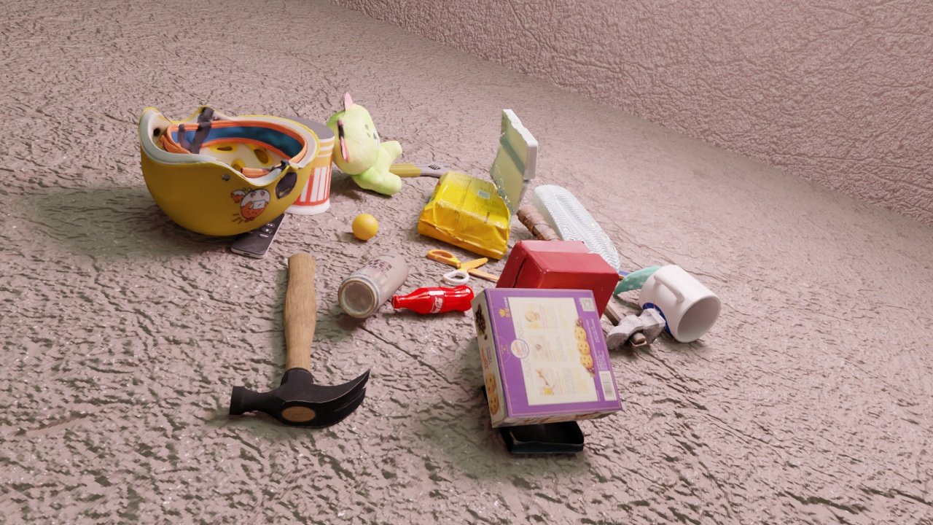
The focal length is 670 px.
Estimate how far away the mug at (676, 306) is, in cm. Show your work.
Endpoints: (651, 274), (708, 330)
Physical size ≈ 12.6 cm
Apparent size = √((708 - 651)² + (330 - 274)²) = 80 px
Depth = focal length × physical size / apparent size = 670 × 12.6 / 80 = 105.5 cm
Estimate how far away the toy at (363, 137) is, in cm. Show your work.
Endpoints: (330, 117), (401, 188)
Physical size ≈ 17.5 cm
Apparent size = √((401 - 330)² + (188 - 117)²) = 100 px
Depth = focal length × physical size / apparent size = 670 × 17.5 / 100 = 117.2 cm
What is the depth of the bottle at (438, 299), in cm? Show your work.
Endpoints: (391, 302), (474, 298)
Physical size ≈ 11.1 cm
Apparent size = √((474 - 391)² + (302 - 298)²) = 83 px
Depth = focal length × physical size / apparent size = 670 × 11.1 / 83 = 89.6 cm
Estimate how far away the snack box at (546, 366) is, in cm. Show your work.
Endpoints: (480, 360), (610, 360)
Physical size ≈ 14.3 cm
Apparent size = 610 - 480 = 130 px
Depth = focal length × physical size / apparent size = 670 × 14.3 / 130 = 73.7 cm
